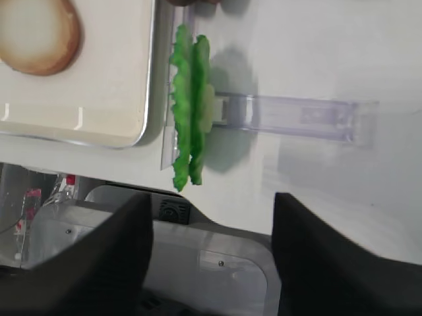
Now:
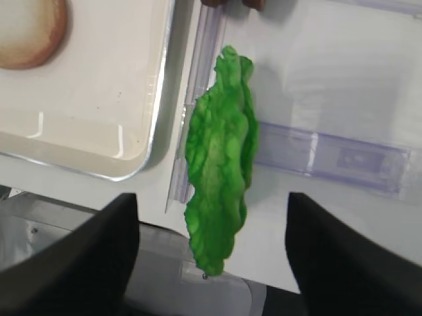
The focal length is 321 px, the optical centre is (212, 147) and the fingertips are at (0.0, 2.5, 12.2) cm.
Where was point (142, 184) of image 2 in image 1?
[143, 156]
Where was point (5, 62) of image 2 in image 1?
[35, 69]
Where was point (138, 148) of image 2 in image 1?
[138, 126]
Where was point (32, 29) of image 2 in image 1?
[54, 42]
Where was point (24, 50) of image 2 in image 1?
[49, 58]
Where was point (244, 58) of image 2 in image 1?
[205, 39]
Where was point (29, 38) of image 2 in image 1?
[52, 49]
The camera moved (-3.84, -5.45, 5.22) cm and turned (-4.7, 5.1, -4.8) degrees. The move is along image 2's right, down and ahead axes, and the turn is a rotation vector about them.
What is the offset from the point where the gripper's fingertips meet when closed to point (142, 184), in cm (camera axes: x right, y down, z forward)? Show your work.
In image 1: (143, 156)
Lens distortion: small
Without the rotation = (143, 156) rotated by (4.7, -5.1, 4.8) degrees = (113, 122)
Shift in y = 122 - 184 = -62 px
Pixels from centre = 122 - 147 = -25 px
Depth = (focal length * move down - pixels from centre * move ahead) / shift = (321 * (-5.45) - (-25) * 5.22) / (-62) = (-1749.45 - (-130.5)) / (-62) = -1618.95 / (-62) = 26.1 cm
Right of the camera = (x - centre x) * depth / focal length = (142 - 212) * 26.1 / 321 = -5.7 cm
Down from the camera = (y - centre y) * depth / focal length = (184 - 147) * 26.1 / 321 = 3.0 cm
From the fingertips = (right, down, depth) - fingertips = (-5.7, 3.0, 26.1) - (0.0, 2.5, 12.2) = (-5.7, 0.5, 13.9) cm
Would closing now pinch that exact spot? no
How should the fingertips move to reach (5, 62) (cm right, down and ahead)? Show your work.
In image 1: (35, 69)
Lens distortion: small
Without the rotation = (35, 69) rotated by (4.7, -5.1, 4.8) degrees = (-1, 18)
Shift in y = 18 - 62 = -44 px
Pixels from centre = 18 - 147 = -129 px
Depth = (focal length * move down - pixels from centre * move ahead) / shift = (321 * (-5.45) - (-129) * 5.22) / (-44) = (-1749.45 - (-673.38)) / (-44) = -1076.07 / (-44) = 24.5 cm
Right of the camera = (x - centre x) * depth / focal length = (5 - 212) * 24.5 / 321 = -15.8 cm
Down from the camera = (y - centre y) * depth / focal length = (62 - 147) * 24.5 / 321 = -6.5 cm
From the fingertips = (right, down, depth) - fingertips = (-15.8, -6.5, 24.5) - (0.0, 2.5, 12.2) = (-15.8, -9.0, 12.3) cm
Would closing now pinch that exact spot? no
